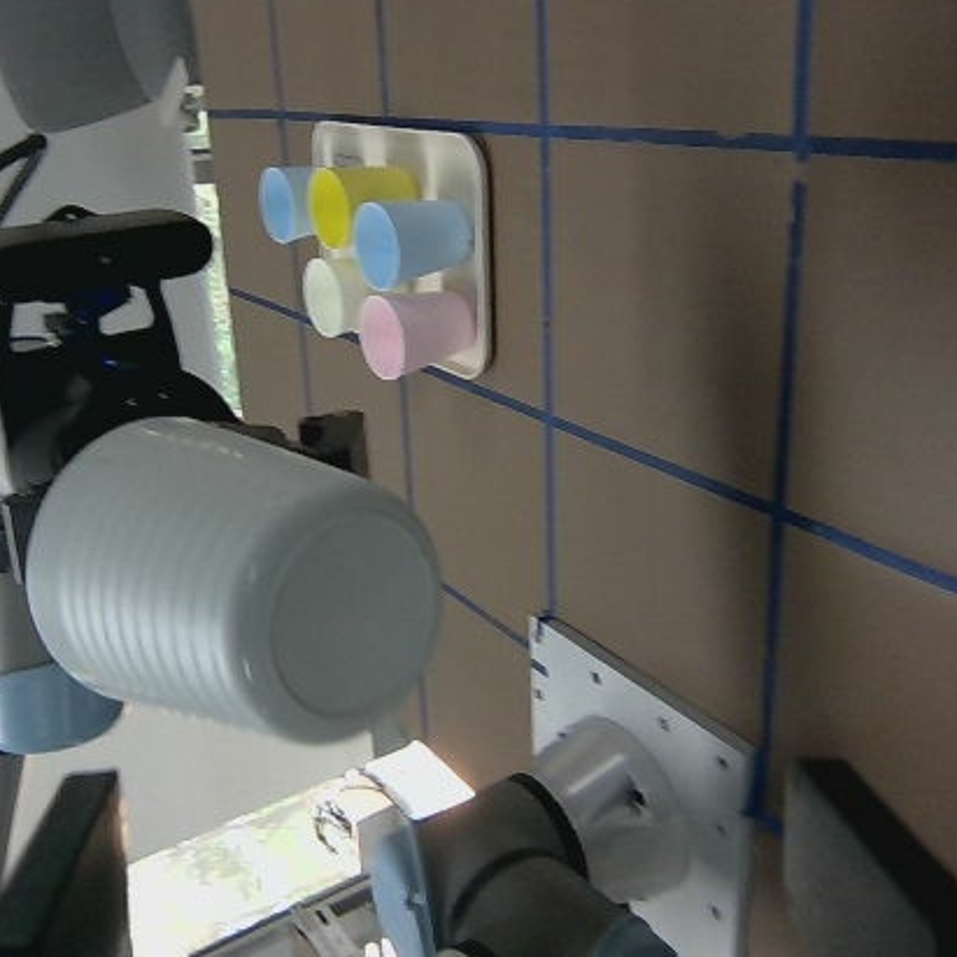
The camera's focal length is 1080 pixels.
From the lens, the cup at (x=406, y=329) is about 93.7 centimetres away.
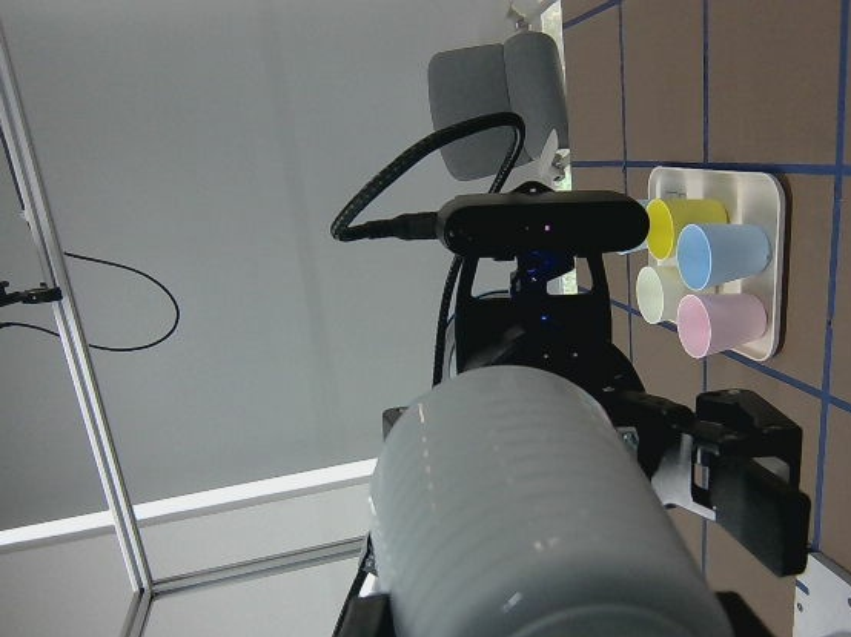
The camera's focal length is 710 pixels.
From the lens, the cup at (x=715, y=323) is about 82.5 centimetres away.
